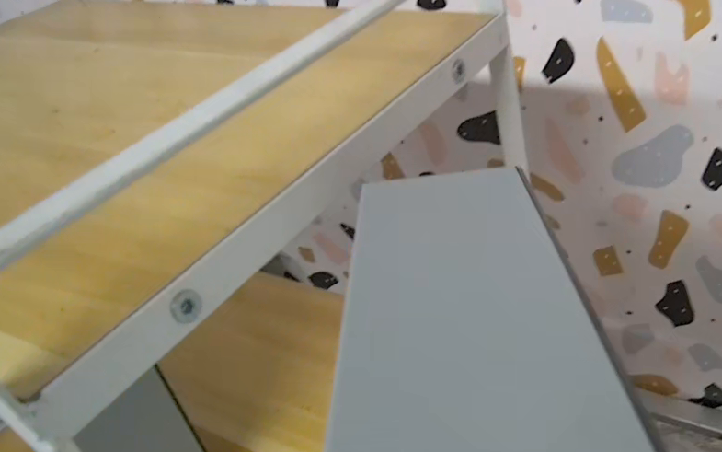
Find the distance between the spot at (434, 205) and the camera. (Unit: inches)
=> approx. 5.8 inches
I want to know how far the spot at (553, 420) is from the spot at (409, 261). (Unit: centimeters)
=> approx. 5.3 centimeters
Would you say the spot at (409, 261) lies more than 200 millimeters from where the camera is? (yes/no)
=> no
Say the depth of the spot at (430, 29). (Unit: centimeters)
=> approx. 25.9 centimeters
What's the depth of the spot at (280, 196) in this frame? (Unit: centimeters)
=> approx. 18.3 centimeters
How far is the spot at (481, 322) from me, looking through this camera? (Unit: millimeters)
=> approx. 99 millimeters
